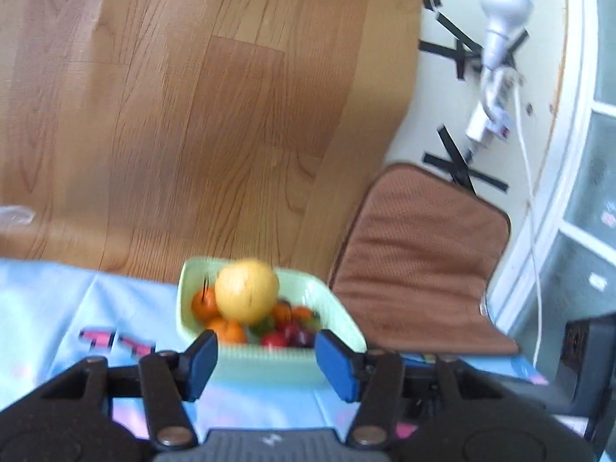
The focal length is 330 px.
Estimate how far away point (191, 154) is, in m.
0.384
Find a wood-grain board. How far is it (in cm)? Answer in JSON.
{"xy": [169, 109], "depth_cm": 34.9}
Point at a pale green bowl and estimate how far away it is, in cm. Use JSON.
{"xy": [250, 362], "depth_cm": 25.1}
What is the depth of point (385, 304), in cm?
49.6
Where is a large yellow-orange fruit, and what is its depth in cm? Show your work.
Pixel: (247, 285)
Endpoints: (214, 291), (278, 291)
Size in the image = 278 - 214 = 64 px
Physical size ≈ 6.0 cm
Depth = focal length · physical size / size in the image = 330 · 6.0 / 64 = 30.9 cm
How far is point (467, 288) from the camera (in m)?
0.570
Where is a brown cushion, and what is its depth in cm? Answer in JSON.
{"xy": [424, 245], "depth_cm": 49.8}
